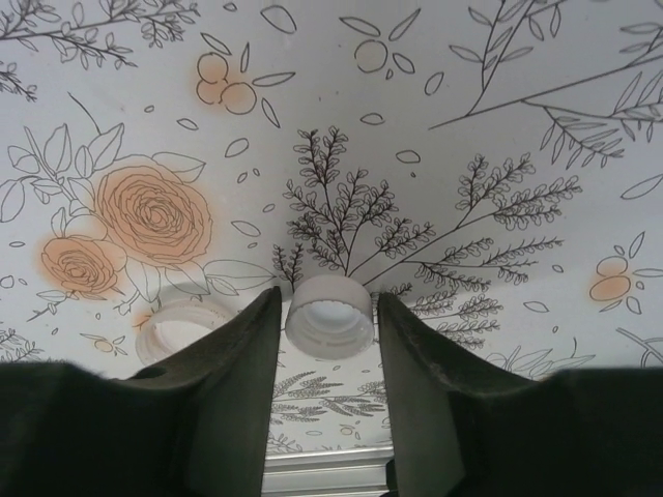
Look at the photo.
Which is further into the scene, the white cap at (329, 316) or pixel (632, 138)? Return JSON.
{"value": "white cap at (329, 316)"}

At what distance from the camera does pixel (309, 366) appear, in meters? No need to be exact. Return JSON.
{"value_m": 0.17}

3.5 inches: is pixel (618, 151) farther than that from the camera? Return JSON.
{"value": true}

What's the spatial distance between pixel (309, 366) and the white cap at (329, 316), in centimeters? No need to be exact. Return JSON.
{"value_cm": 4}

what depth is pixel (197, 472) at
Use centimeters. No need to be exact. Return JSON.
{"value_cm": 6}

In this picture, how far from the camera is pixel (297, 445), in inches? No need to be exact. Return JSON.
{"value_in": 8}

